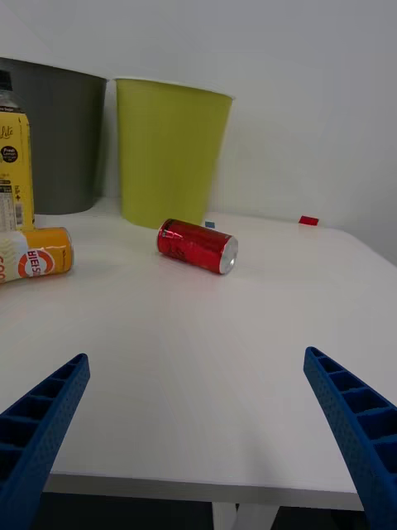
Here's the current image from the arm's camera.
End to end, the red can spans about 0.113m.
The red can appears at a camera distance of 0.431m.
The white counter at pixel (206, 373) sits 0.267m from the camera.
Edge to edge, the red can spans 0.054m.
